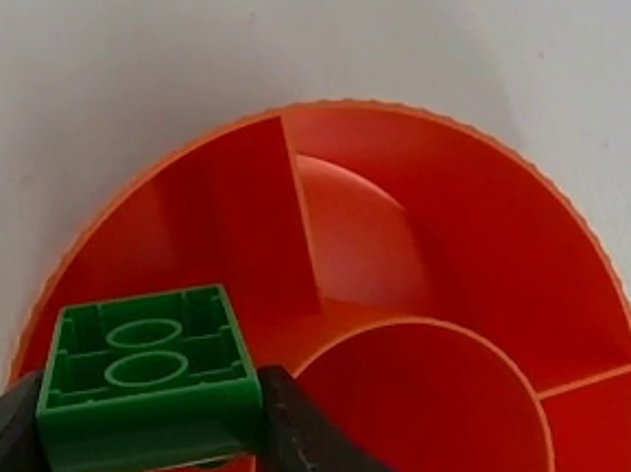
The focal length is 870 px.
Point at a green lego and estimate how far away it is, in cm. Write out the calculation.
Location: (149, 387)
Edge pixels: (40, 401), (254, 369)
Apparent size = sqrt((254 - 40)^2 + (401 - 369)^2) = 216 px
Physical size ≈ 3.2 cm
Distance = focal length * physical size / apparent size = 870 * 3.2 / 216 = 12.9 cm
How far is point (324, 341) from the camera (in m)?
0.156
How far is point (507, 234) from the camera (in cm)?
21.4
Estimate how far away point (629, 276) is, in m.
0.308
